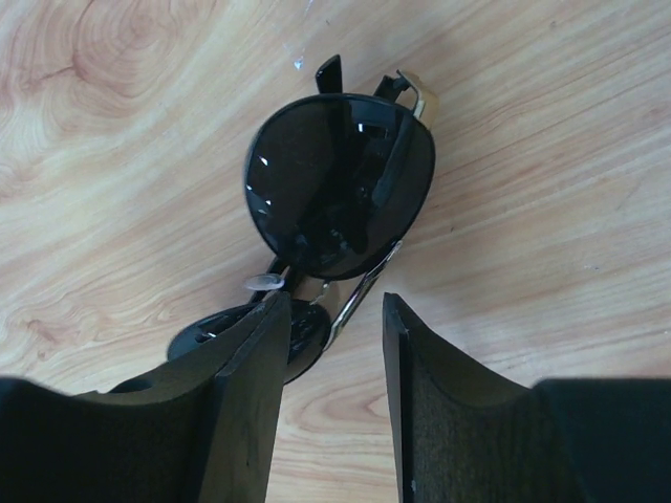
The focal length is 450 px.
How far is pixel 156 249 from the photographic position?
0.664 ft

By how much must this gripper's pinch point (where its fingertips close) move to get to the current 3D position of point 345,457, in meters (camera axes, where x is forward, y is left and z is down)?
(0.048, -0.004, 0.072)

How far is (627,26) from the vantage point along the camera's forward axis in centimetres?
10.6

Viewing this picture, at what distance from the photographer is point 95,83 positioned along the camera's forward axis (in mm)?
184

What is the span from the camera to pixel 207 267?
0.193 meters

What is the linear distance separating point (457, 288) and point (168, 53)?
13.3 centimetres

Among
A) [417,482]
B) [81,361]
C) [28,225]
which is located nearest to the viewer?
[417,482]

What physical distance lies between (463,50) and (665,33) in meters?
0.048

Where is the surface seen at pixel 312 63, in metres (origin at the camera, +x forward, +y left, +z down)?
(0.143, 0.007, -0.060)

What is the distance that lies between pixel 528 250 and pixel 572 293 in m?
0.019

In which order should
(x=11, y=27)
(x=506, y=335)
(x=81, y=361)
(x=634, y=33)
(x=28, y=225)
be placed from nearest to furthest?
(x=634, y=33) < (x=506, y=335) < (x=11, y=27) < (x=28, y=225) < (x=81, y=361)

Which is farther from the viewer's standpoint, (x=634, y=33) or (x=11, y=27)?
(x=11, y=27)

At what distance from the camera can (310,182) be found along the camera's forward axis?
0.407 feet

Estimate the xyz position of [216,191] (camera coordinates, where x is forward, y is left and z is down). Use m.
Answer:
(0.177, 0.046, -0.023)

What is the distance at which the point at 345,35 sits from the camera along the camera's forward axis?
13.6 cm

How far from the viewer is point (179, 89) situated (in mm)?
168

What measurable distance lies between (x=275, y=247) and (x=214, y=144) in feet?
0.201

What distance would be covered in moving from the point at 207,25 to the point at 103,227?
108mm

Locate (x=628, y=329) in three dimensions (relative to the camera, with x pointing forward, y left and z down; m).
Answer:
(0.130, -0.087, 0.023)

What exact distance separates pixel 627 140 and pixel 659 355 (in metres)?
0.065

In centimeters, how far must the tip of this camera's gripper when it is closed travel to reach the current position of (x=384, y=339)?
2.1

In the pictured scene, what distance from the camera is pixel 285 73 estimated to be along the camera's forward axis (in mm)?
149

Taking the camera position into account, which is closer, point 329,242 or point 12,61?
point 329,242

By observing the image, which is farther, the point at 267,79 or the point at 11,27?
the point at 11,27

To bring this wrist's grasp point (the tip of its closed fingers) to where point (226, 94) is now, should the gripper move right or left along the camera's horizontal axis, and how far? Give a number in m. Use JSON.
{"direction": "left", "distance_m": 0.038}

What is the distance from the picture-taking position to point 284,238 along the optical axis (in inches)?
5.13

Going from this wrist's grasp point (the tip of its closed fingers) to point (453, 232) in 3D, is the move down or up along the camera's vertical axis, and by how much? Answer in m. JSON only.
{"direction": "up", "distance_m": 0.025}
